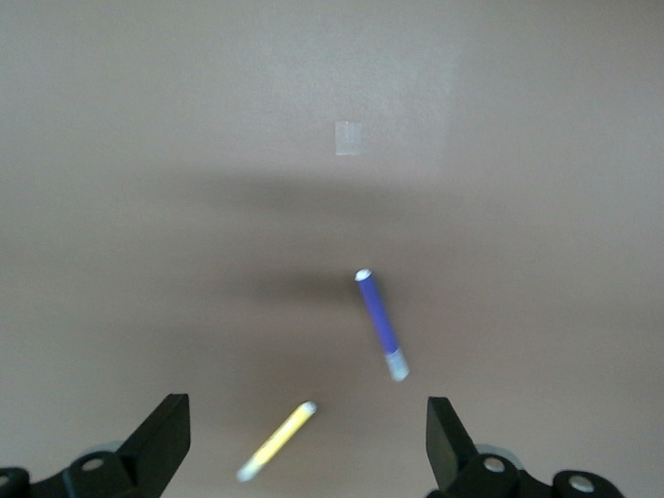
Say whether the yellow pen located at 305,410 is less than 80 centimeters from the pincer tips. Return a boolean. True
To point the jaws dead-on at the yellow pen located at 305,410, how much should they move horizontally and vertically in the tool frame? Left 2.4 centimeters, down 14.1 centimeters
